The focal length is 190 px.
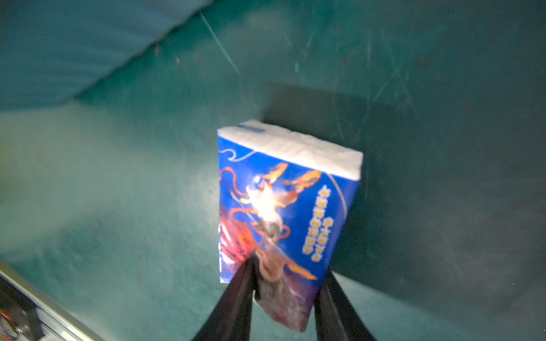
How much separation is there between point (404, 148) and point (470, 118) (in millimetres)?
22

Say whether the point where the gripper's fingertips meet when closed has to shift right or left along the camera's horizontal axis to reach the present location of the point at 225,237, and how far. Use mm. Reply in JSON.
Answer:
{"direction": "left", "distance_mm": 23}

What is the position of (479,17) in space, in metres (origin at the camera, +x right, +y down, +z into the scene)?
(0.066, -0.046, 0.062)

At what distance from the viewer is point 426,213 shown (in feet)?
0.266

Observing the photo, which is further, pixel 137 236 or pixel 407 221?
pixel 137 236

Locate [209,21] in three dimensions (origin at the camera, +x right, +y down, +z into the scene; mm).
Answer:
(-31, -67, 92)

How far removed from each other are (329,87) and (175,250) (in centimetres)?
14.1

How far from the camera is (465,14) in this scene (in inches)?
2.45

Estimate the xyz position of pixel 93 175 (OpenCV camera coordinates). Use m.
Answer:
(-0.143, 0.005, 0.151)

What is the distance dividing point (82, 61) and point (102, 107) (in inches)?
2.00

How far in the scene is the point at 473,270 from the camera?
0.080m

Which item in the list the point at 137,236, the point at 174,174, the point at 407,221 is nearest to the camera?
the point at 407,221

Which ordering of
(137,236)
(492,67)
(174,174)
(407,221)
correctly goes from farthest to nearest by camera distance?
(137,236)
(174,174)
(407,221)
(492,67)

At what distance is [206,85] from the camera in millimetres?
101

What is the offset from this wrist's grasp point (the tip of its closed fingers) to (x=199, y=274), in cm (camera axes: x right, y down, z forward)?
(-5.4, 2.0, 4.1)

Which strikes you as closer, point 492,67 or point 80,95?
point 492,67

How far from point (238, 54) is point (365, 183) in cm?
8.2

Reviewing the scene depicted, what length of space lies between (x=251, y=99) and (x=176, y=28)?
0.053 meters

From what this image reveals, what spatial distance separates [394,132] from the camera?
0.078 m

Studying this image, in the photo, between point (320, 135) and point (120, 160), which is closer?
point (320, 135)

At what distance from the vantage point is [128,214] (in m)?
0.148

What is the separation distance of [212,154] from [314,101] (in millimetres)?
62

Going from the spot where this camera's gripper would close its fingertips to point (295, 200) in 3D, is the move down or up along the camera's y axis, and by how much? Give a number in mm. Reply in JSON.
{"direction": "up", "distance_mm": 40}

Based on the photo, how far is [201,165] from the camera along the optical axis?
11.4 cm

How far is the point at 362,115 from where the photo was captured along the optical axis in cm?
8.0

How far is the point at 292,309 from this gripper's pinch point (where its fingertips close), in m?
0.017

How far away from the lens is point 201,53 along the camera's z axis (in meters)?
0.098
